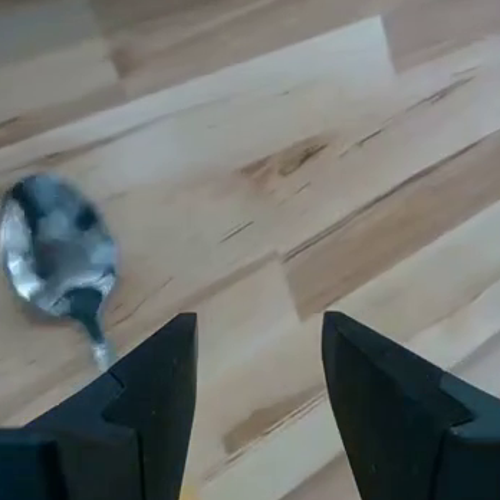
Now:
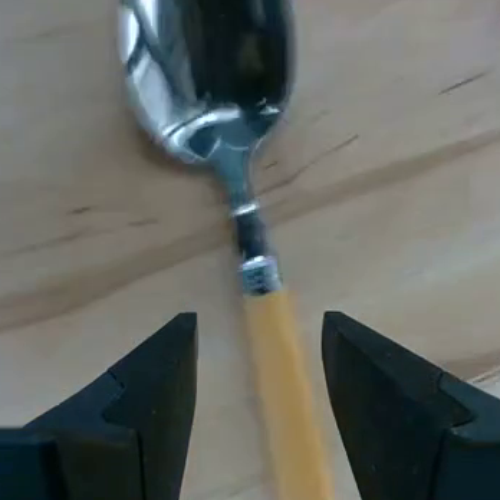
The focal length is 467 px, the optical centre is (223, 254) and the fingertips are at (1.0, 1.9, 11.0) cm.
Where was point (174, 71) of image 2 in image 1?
[39, 261]
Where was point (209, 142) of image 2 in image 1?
[71, 301]
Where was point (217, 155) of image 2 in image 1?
[78, 307]
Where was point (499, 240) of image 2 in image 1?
[282, 322]
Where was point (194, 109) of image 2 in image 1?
[57, 281]
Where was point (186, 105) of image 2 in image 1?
[50, 280]
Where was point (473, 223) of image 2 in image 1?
[263, 315]
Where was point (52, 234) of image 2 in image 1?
out of view
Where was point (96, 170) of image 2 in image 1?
out of view
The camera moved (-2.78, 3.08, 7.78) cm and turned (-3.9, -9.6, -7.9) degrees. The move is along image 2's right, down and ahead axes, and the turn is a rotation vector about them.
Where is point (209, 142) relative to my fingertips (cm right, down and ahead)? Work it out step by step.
Same point in image 1: (71, 301)
Lens distortion: small
Without the rotation = (71, 301) rotated by (3.9, 9.6, 7.9) degrees = (151, 253)
Disparity in y = 253 - 142 = 111 px
Pixels from centre = 253 - 254 = -1 px
Depth = (focal length * move down - pixels from centre * move ahead) / disparity = (467 * 3.08 - (-1) * 7.78) / 111 = (1438.36 - (-7.78)) / 111 = 1446.14 / 111 = 13.0 cm
Right of the camera = (x - centre x) * depth / focal length = (209 - 223) * 13.0 / 467 = -0.4 cm
Down from the camera = (y - centre y) * depth / focal length = (142 - 254) * 13.0 / 467 = -3.1 cm
Offset = (right, down, depth) - fingertips = (-0.4, -3.1, 13.0) - (1.0, 1.9, 11.0) = (-1.4, -5.0, 2.0) cm
Is that point where the fingertips would close? no
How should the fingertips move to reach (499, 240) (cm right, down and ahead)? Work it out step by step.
Same point in image 1: (282, 322)
Lens distortion: small
Without the rotation = (282, 322) rotated by (3.9, 9.6, 7.9) degrees = (355, 305)
Disparity in x = 355 - 499 = -144 px
Pixels from centre = 355 - 223 = 132 px
Depth = (focal length * move right - pixels from centre * move ahead) / disparity = (467 * (-2.78) - 132 * 7.78) / (-144) = (-1298.26 - 1026.96) / (-144) = -2325.22 / (-144) = 16.1 cm
Right of the camera = (x - centre x) * depth / focal length = (499 - 223) * 16.1 / 467 = 9.5 cm
Down from the camera = (y - centre y) * depth / focal length = (240 - 254) * 16.1 / 467 = -0.5 cm
Offset = (right, down, depth) - fingertips = (9.5, -0.5, 16.1) - (1.0, 1.9, 11.0) = (8.5, -2.4, 5.1) cm
Is that point where the fingertips would close? no
